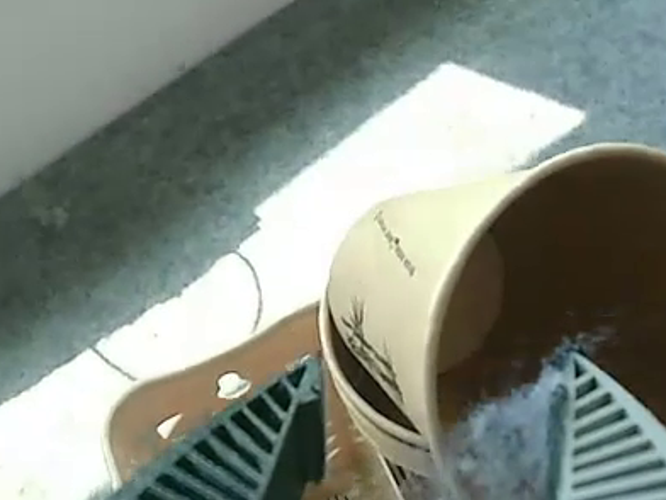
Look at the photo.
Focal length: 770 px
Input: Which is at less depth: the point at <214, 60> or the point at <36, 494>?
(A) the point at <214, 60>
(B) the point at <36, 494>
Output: B
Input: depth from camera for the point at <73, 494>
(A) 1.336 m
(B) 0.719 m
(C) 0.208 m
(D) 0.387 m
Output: D
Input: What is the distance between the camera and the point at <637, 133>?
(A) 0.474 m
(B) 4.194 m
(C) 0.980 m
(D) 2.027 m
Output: A
